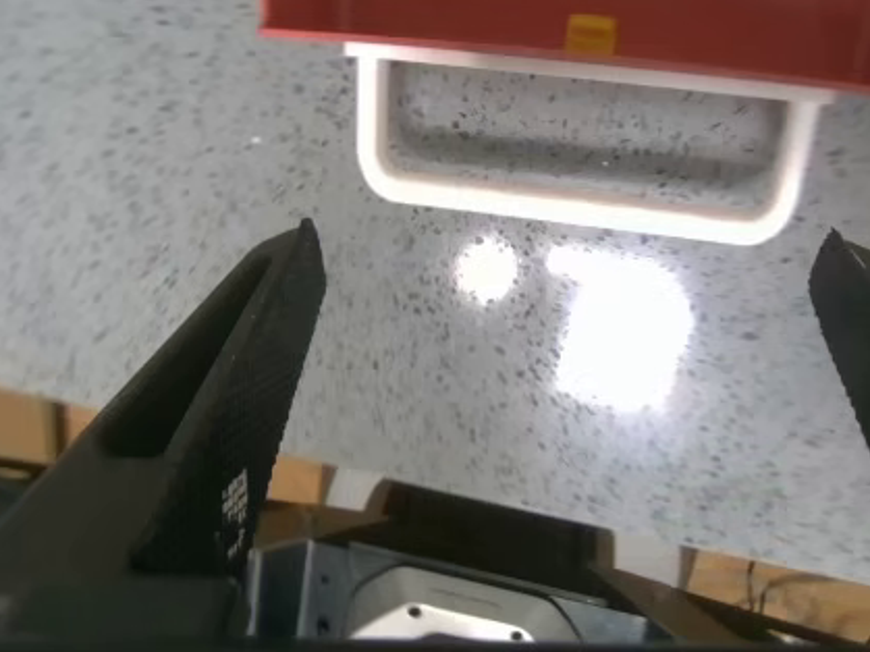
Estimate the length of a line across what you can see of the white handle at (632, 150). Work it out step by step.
Real span ≈ 14.8 cm
Endpoints: (358, 121), (804, 169)
Span in pixels = √((804 - 358)² + (169 - 121)²) = 449 px
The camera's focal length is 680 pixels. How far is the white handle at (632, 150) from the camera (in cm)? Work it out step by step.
Depth = focal length · real span / span in pixels = 680 · 14.8 / 449 = 22.4 cm
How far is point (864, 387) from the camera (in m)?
0.107
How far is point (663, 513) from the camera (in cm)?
30.8
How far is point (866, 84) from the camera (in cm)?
22.9
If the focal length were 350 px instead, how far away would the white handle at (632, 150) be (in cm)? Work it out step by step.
Depth = focal length · real span / span in pixels = 350 · 14.8 / 449 = 11.5 cm
